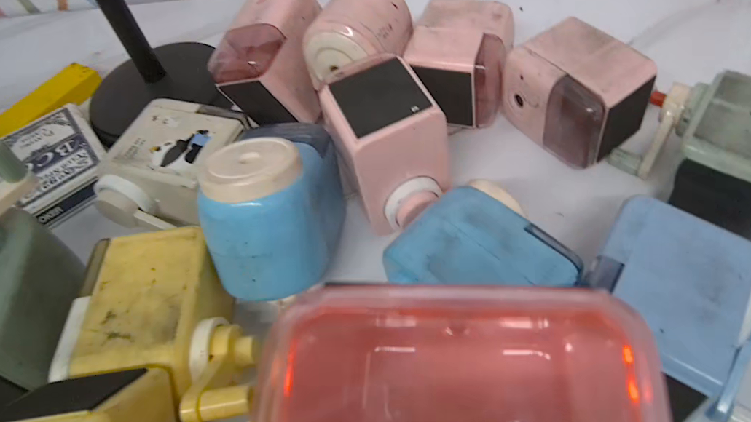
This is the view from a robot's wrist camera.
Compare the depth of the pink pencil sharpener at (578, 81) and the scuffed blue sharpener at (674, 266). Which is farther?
the pink pencil sharpener
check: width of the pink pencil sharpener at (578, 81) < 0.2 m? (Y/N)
Y
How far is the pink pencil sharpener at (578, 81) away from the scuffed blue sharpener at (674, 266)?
about 120 mm
